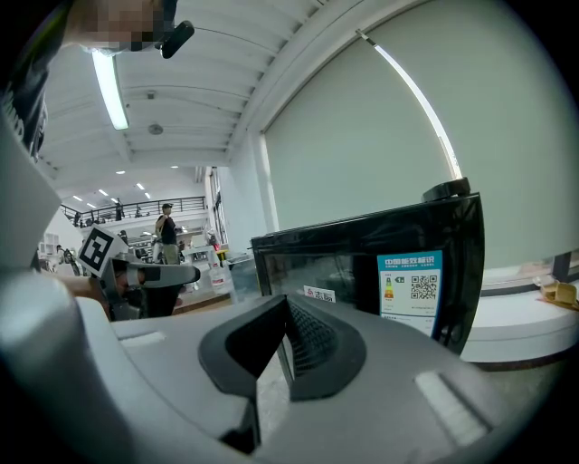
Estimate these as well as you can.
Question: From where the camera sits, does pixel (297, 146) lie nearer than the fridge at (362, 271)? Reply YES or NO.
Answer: NO

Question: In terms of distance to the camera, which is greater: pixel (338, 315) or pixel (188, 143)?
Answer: pixel (188, 143)

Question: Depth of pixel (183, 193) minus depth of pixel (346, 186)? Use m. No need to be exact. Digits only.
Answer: 3.1

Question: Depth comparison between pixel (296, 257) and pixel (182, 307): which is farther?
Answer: pixel (182, 307)

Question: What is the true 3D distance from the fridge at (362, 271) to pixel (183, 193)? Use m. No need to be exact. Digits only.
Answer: 5.7

